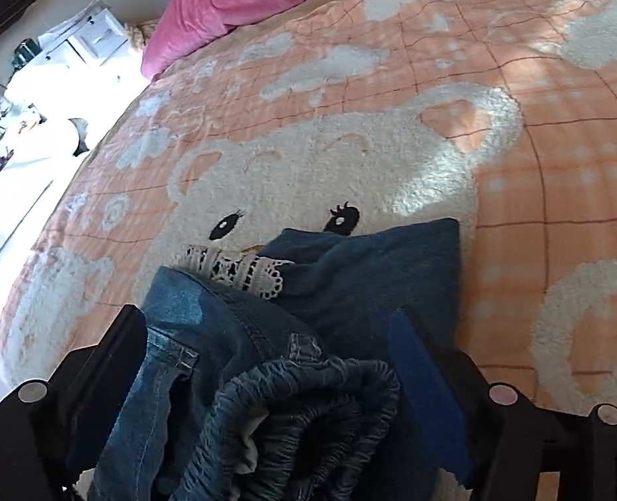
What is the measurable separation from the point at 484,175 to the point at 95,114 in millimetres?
1658

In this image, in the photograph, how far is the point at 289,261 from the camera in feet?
0.732

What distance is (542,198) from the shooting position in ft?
0.637

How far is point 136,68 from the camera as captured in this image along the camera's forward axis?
1575 mm

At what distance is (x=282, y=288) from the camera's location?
0.693 ft

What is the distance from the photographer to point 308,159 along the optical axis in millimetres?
337

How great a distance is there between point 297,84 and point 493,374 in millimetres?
388

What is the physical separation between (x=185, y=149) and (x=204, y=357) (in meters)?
0.379

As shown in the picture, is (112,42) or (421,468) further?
(112,42)

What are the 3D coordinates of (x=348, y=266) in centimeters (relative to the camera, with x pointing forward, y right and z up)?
(20.3, 2.0, -0.8)

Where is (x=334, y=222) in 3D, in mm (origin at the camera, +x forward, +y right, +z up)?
(274, 17, 19)

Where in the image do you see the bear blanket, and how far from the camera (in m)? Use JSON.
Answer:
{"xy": [596, 161], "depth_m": 0.185}

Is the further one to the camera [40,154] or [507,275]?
[40,154]

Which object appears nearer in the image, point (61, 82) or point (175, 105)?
point (175, 105)

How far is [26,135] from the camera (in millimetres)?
1260

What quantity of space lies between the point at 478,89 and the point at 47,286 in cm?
53.2

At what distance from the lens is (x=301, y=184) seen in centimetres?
31.9

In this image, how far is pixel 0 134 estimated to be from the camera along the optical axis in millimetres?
1220
